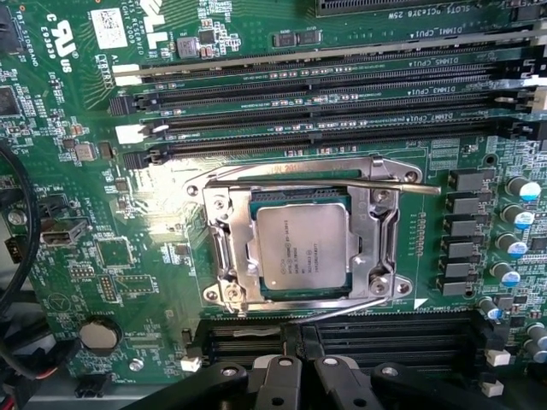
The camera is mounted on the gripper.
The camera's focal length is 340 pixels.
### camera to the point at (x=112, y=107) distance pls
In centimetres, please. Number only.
12.2

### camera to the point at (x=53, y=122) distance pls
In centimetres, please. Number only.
14.4

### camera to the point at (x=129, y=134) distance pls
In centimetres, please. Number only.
12.5

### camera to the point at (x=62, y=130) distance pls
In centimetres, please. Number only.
14.5

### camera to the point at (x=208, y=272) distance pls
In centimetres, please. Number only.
16.8

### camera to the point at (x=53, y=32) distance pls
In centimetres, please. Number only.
13.0

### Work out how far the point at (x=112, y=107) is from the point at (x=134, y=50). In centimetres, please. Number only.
2.7

